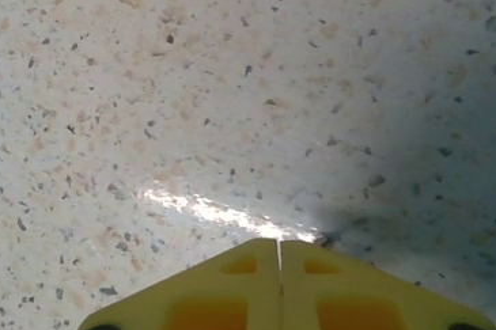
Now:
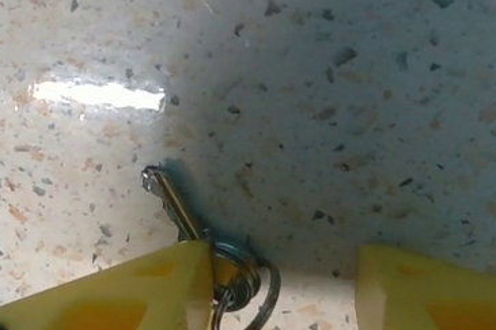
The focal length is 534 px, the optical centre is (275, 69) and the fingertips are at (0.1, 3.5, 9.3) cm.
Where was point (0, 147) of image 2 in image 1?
[137, 211]
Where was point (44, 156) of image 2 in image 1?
[164, 222]
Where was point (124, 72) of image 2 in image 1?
[229, 171]
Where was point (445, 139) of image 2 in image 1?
[445, 254]
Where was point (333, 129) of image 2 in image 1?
[364, 233]
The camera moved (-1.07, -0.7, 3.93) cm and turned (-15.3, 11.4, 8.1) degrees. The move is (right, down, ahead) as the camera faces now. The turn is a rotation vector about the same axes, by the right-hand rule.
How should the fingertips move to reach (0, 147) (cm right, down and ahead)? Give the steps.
Match in image 1: (137, 211)
Lens distortion: small
Without the rotation = (137, 211) rotated by (15.3, -11.4, -8.1) degrees = (37, 96)
Parallax in y = 96 - 147 = -51 px
Pixels from centre = 96 - 69 = 27 px
Depth = (focal length * move down - pixels from centre * move ahead) / parallax = (534 * (-0.7) - 27 * 3.93) / (-51) = (-373.8 - 106.11) / (-51) = -479.91 / (-51) = 9.4 cm
Right of the camera = (x - centre x) * depth / focal length = (0 - 275) * 9.4 / 534 = -4.8 cm
Down from the camera = (y - centre y) * depth / focal length = (147 - 69) * 9.4 / 534 = 1.4 cm
From the fingertips = (right, down, depth) - fingertips = (-4.8, 1.4, 9.4) - (0.1, 3.5, 9.3) = (-4.9, -2.1, 0.1) cm
Between the fingers? no
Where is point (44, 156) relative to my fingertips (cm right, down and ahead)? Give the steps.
Match in image 1: (164, 222)
Lens distortion: small
Without the rotation = (164, 222) rotated by (15.3, -11.4, -8.1) degrees = (68, 102)
Parallax in y = 102 - 156 = -54 px
Pixels from centre = 102 - 69 = 33 px
Depth = (focal length * move down - pixels from centre * move ahead) / parallax = (534 * (-0.7) - 33 * 3.93) / (-54) = (-373.8 - 129.69) / (-54) = -503.49 / (-54) = 9.3 cm
Right of the camera = (x - centre x) * depth / focal length = (44 - 275) * 9.3 / 534 = -4.0 cm
Down from the camera = (y - centre y) * depth / focal length = (156 - 69) * 9.3 / 534 = 1.5 cm
From the fingertips = (right, down, depth) - fingertips = (-4.0, 1.5, 9.3) - (0.1, 3.5, 9.3) = (-4.1, -2.0, 0.0) cm
Between the fingers? maybe
